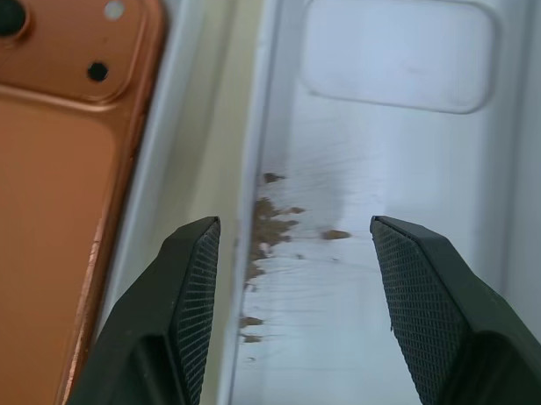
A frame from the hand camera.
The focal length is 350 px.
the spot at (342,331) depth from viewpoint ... 4.9 inches
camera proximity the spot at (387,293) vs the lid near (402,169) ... the spot at (387,293)
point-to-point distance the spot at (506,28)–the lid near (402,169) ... 2.6 inches
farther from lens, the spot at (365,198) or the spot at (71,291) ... the spot at (365,198)
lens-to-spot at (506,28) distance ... 5.1 inches
